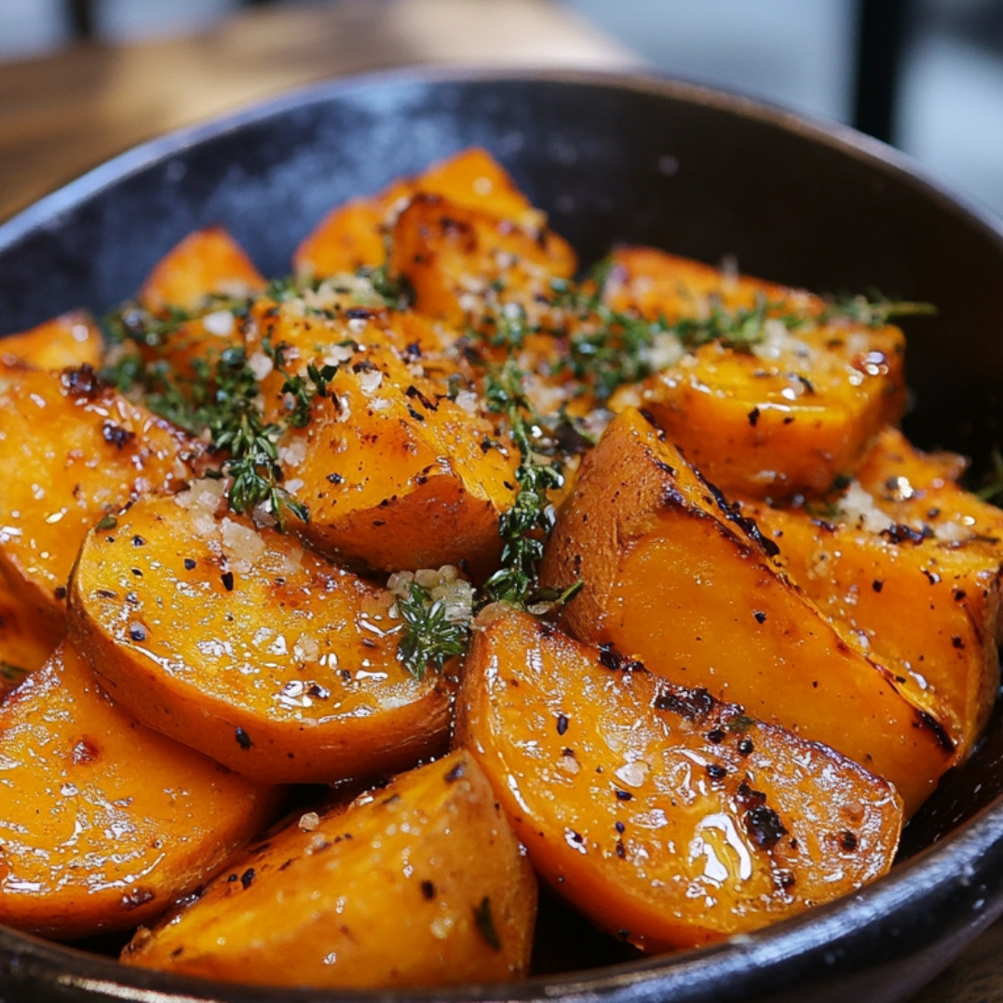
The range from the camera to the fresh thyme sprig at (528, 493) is 245 millimeters.
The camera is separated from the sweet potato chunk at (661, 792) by 222 millimeters.
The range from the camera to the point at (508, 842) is 215 millimeters.
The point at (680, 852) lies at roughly 217 millimeters from the camera.
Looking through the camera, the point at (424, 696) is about 229 millimeters away.
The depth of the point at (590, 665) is 231 millimeters.
